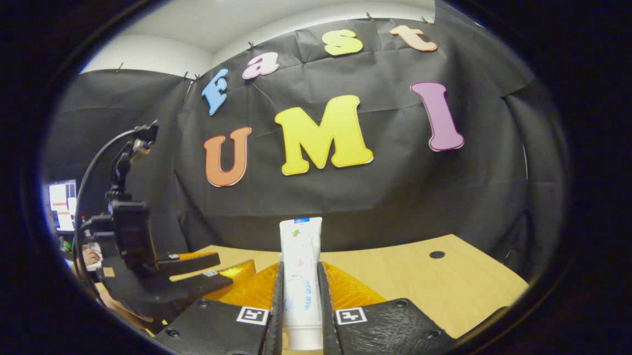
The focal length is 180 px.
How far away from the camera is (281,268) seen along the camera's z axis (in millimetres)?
114

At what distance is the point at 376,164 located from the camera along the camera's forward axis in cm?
59.0

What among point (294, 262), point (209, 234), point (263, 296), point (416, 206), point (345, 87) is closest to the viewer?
point (263, 296)

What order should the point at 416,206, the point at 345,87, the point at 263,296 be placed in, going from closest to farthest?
the point at 263,296
the point at 416,206
the point at 345,87

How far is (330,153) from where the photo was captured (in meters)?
0.650

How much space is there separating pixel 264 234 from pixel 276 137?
0.475m

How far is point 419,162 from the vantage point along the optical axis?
530mm

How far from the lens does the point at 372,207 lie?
23.33 inches

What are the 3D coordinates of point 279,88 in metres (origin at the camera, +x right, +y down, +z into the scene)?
(-0.168, -0.487, 0.738)

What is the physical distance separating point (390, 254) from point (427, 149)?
42.9 centimetres

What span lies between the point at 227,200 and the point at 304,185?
0.404 meters

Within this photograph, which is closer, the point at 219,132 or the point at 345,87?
the point at 345,87

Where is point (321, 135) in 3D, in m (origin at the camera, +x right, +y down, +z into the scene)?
(0.022, -0.185, 0.662)

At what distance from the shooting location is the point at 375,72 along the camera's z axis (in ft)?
1.967

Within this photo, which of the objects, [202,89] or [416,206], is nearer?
[416,206]

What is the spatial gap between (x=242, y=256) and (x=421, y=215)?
74.2 centimetres

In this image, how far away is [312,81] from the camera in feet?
2.283

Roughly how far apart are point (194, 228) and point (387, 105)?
122.7 cm

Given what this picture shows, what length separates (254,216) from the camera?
0.710m

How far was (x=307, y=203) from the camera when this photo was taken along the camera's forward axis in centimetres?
65.9

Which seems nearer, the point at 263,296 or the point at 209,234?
the point at 263,296

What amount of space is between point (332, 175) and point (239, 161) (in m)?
0.438

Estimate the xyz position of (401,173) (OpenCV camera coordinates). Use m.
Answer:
(0.293, -0.019, 0.554)
